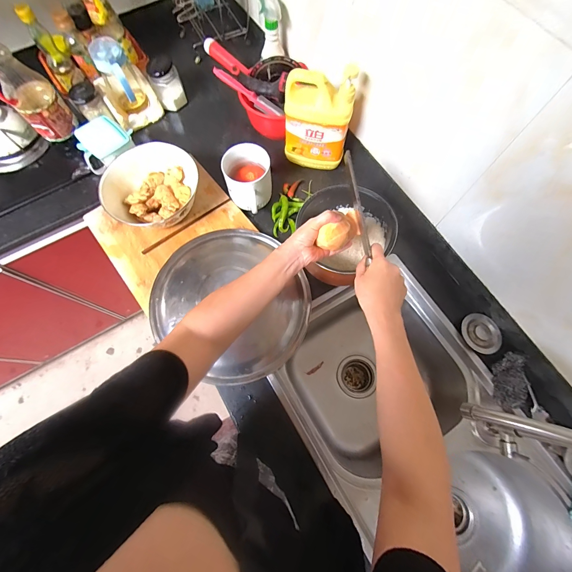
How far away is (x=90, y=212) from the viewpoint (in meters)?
0.713

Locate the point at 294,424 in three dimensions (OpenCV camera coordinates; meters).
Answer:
(0.016, 0.275, 0.577)

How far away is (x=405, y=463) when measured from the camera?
30.4 cm

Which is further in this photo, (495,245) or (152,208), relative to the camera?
(152,208)

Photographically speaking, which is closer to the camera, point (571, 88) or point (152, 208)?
point (571, 88)

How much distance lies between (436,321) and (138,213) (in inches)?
28.57

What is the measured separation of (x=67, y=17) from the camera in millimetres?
689

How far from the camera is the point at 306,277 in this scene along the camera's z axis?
66.3 centimetres

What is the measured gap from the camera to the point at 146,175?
2.313 feet

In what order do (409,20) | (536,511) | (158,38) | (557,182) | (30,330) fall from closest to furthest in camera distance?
(557,182)
(409,20)
(536,511)
(158,38)
(30,330)

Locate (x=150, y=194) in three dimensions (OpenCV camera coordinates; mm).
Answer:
(-321, -217, 689)

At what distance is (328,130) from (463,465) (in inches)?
32.01

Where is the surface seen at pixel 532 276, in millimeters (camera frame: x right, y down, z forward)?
(440, -17, 517)

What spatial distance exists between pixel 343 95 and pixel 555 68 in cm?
34.6

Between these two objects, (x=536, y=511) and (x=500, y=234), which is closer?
(x=500, y=234)

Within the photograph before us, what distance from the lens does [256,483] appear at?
0.351 meters

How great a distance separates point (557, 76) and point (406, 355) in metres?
0.371

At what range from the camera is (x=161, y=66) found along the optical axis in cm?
74.0

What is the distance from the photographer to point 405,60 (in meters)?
0.510

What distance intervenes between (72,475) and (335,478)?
0.479 meters

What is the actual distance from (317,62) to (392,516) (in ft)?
2.833

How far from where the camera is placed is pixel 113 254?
691mm

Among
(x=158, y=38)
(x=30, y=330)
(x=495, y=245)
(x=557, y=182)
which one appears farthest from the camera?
(x=30, y=330)
